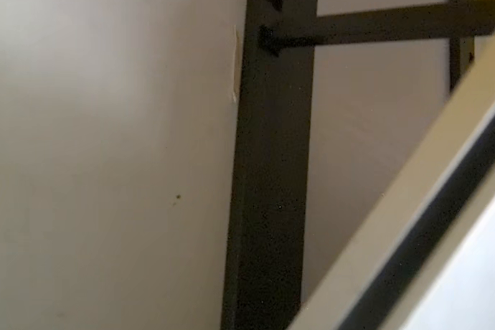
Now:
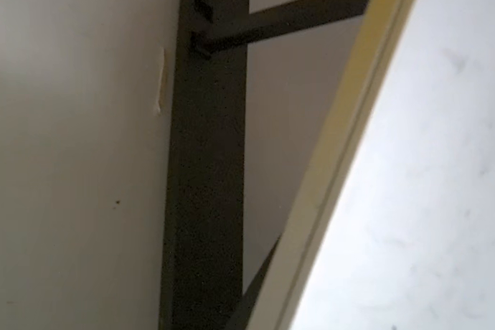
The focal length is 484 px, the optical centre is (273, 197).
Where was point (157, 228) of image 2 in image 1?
[218, 228]
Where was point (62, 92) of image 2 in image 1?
[121, 69]
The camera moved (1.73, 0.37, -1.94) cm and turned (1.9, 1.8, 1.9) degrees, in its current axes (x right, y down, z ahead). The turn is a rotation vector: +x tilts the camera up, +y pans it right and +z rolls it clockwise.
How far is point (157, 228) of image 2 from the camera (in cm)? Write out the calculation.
In image 1: (218, 228)
Lens distortion: small
Corrected for the turn = (218, 228) rotated by (-1.9, -1.8, -1.9) degrees = (204, 246)
Parallax in x = 204 - 157 = 47 px
Pixels from centre = 204 - 273 = -69 px
Depth = (focal length * move right - pixels from centre * move ahead) / parallax = (484 * 1.73 - (-69) * (-1.94)) / 47 = (837.32 - 133.86) / 47 = 703.46 / 47 = 15.0 cm
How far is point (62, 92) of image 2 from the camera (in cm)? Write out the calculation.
In image 1: (121, 69)
Lens distortion: small, but non-square pixels can throw off triangulation
Estimated depth ~ 12.7 cm
